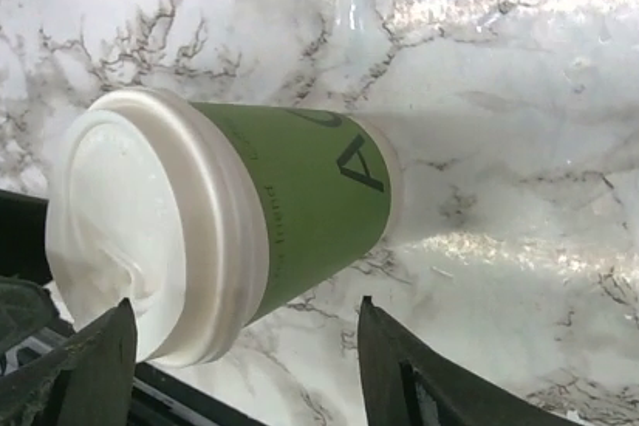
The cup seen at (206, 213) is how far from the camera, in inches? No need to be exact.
It's 6 inches away.
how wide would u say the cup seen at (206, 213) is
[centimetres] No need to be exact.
I'd estimate 8 centimetres.
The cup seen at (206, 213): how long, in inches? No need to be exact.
around 5 inches
